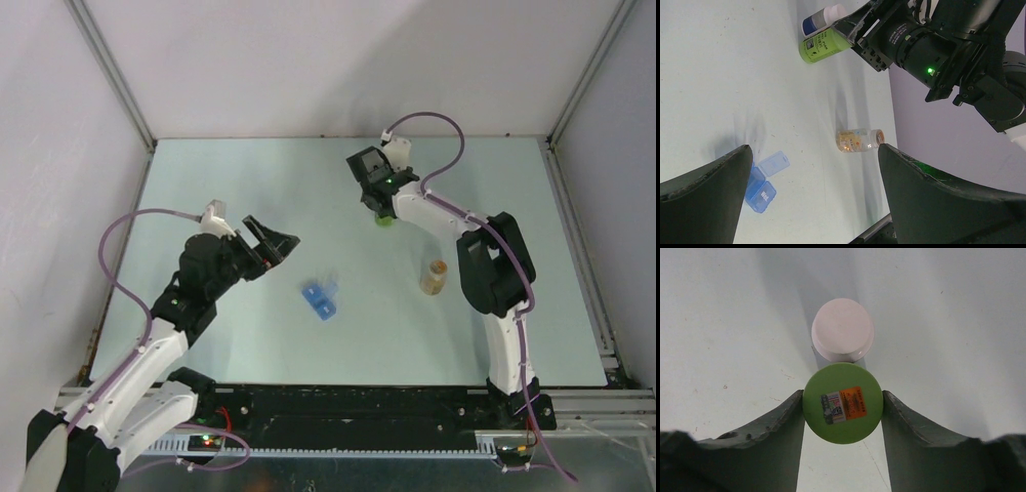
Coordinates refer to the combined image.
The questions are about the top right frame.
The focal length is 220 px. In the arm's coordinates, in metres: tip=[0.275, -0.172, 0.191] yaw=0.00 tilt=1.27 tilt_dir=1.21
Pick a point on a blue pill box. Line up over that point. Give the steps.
Blue pill box: pixel (765, 183)
Going straight down, the gripper lands at: (701, 161)
Gap right in the image ≈ 0.083 m
Gap up in the image ≈ -0.028 m
Image right, in the arm's axes = (cos(yaw), sin(yaw)) = (cos(0.00), sin(0.00)) = (1.000, 0.000)
Image up, in the arm's axes = (-sin(yaw), cos(yaw)) = (0.000, 1.000)
Move = gap right × image right + gap up × image up = 0.083 × (1.000, 0.000) + (-0.028) × (0.000, 1.000) = (0.083, -0.028) m
Target = tip + move = (0.275, -0.172) + (0.083, -0.028) = (0.358, -0.200) m
Distance to move = √(0.083² + (-0.028)²) = 0.088 m
Already lined up (within 0.02 m)? 0.088 ≥ 0.02, so no
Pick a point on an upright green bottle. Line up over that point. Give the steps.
Upright green bottle: pixel (824, 46)
Going straight down, the gripper lands at: (701, 161)
Gap right in the image ≈ 0.157 m
Gap up in the image ≈ 0.204 m
Image right, in the arm's axes = (cos(yaw), sin(yaw)) = (cos(0.00), sin(0.00)) = (1.000, 0.000)
Image up, in the arm's axes = (-sin(yaw), cos(yaw)) = (0.000, 1.000)
Move = gap right × image right + gap up × image up = 0.157 × (1.000, 0.000) + 0.204 × (0.000, 1.000) = (0.157, 0.204) m
Target = tip + move = (0.275, -0.172) + (0.157, 0.204) = (0.432, 0.032) m
Distance to move = √(0.157² + 0.204²) = 0.257 m
Already lined up (within 0.02 m)? 0.257 ≥ 0.02, so no
